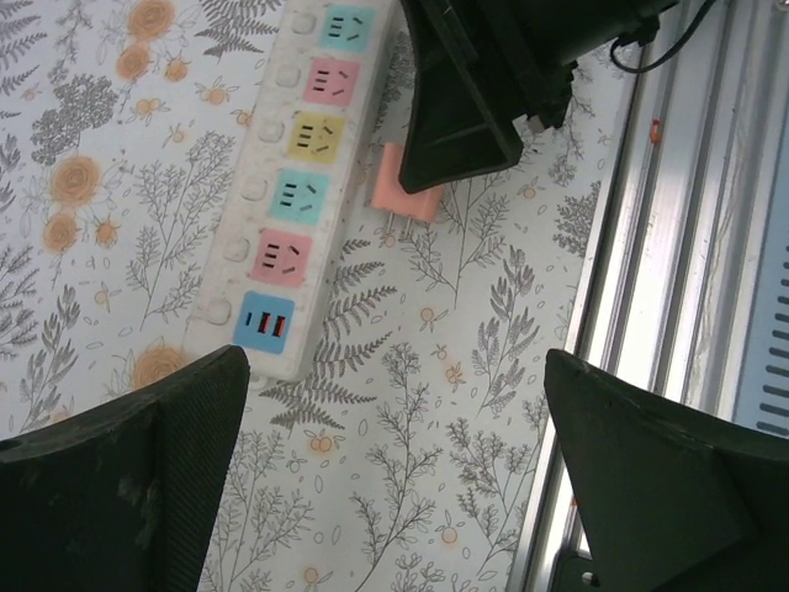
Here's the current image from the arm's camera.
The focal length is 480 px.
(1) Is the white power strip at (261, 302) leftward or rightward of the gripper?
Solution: left
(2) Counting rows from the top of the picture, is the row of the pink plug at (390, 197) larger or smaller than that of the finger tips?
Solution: smaller
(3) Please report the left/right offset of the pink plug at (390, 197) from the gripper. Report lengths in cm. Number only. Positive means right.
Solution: -0.3
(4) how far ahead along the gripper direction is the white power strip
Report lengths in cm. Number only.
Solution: 10.9
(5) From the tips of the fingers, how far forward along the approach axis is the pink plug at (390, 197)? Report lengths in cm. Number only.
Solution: 16.5
